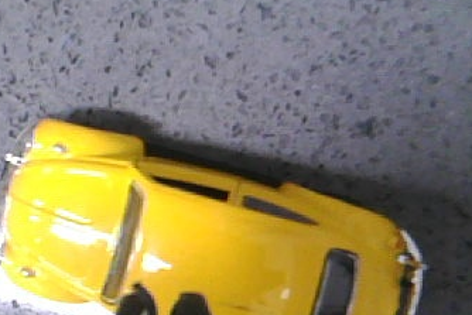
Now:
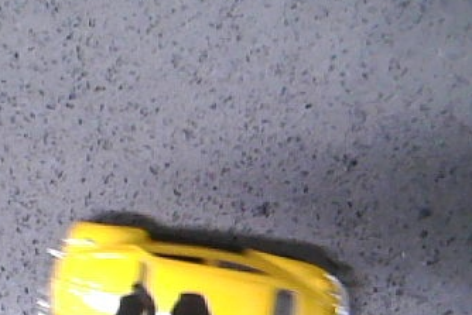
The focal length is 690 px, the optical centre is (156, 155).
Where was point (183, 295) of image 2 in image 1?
on the gripper
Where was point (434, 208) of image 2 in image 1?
out of view
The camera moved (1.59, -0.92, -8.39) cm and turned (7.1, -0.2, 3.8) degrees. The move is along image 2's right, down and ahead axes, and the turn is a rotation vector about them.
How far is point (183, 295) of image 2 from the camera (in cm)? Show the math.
Match in image 1: it moves with the camera, so can't triangulate
Estimated depth ≈ 11.0 cm
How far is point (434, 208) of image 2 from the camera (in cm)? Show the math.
Match in image 1: out of view, so can't triangulate
Estimated depth ≈ 26.5 cm
